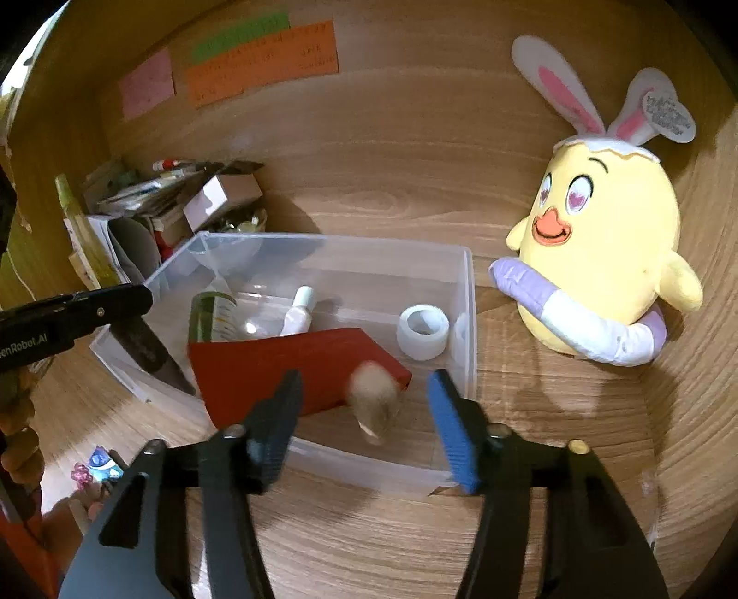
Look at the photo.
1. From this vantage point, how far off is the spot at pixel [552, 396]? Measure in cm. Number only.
17.6
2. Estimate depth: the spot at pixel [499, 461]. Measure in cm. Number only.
6.2
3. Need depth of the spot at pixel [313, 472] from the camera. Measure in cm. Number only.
15.4
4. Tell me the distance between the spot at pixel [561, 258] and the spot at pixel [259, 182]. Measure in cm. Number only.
33.3
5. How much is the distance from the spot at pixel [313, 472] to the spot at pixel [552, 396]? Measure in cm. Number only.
18.1
